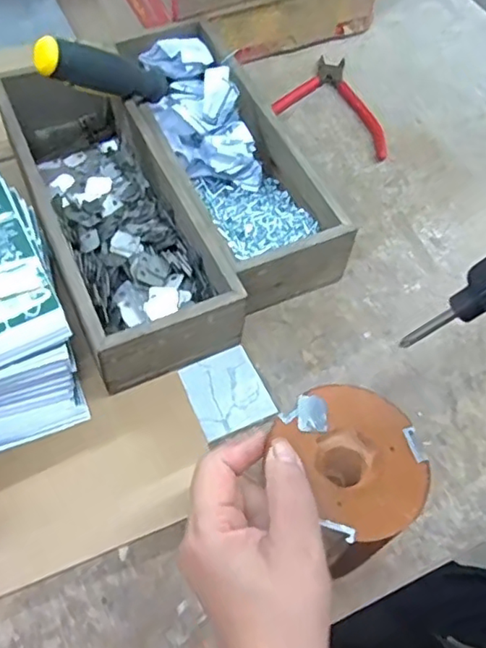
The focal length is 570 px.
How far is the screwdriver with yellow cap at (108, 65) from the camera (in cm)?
43.1
